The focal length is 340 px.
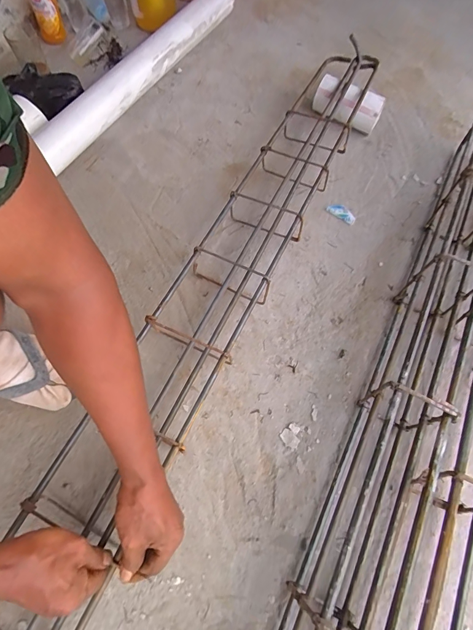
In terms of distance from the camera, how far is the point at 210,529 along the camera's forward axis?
47.3cm

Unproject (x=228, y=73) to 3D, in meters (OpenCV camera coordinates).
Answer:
(-0.024, -0.688, 0.970)

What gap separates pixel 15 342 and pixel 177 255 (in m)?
0.311

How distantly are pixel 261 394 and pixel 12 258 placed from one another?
418 mm

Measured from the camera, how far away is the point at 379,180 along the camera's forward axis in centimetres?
77.6

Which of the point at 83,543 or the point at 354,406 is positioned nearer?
the point at 83,543

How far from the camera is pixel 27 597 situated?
1.028 ft

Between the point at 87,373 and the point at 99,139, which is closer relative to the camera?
the point at 87,373

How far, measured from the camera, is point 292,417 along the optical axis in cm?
53.7

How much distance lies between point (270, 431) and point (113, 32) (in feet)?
3.869

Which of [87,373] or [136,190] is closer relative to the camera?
[87,373]

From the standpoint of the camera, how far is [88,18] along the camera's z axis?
3.057 feet

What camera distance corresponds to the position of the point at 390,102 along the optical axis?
0.982m

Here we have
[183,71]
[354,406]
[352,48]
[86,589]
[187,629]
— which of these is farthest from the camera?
[183,71]

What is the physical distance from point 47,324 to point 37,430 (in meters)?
0.325

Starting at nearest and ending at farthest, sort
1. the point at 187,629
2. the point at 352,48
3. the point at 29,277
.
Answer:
1. the point at 29,277
2. the point at 187,629
3. the point at 352,48

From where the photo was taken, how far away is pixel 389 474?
0.503 meters

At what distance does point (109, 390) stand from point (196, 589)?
12.82 inches

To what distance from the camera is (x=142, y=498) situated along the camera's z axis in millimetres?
348

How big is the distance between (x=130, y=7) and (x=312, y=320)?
3.556 ft

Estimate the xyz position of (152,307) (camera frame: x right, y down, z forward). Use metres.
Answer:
(-0.151, -0.013, 0.612)

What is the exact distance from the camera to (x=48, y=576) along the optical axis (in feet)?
1.052

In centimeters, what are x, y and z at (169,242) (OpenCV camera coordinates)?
(-13.2, -14.3, 67.8)
